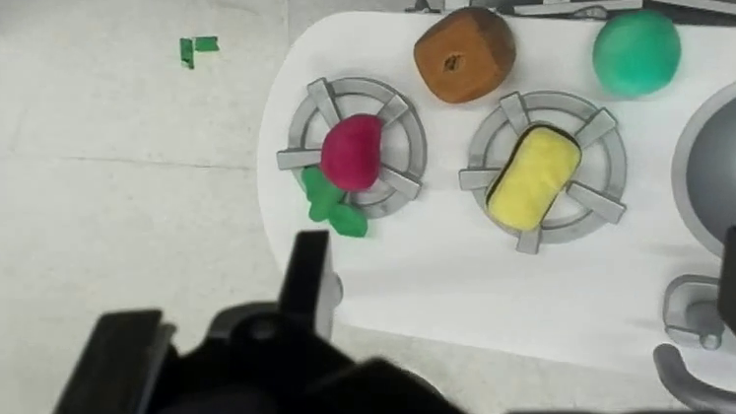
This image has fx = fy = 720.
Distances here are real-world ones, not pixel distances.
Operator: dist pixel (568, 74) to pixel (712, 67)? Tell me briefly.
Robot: approx 4.4 inches
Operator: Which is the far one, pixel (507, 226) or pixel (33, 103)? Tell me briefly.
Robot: I'd go with pixel (33, 103).
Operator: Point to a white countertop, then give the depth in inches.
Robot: (460, 283), 26.4 inches
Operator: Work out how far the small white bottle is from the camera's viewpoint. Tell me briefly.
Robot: This photo doesn't show any small white bottle.
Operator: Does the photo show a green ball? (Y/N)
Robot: Y.
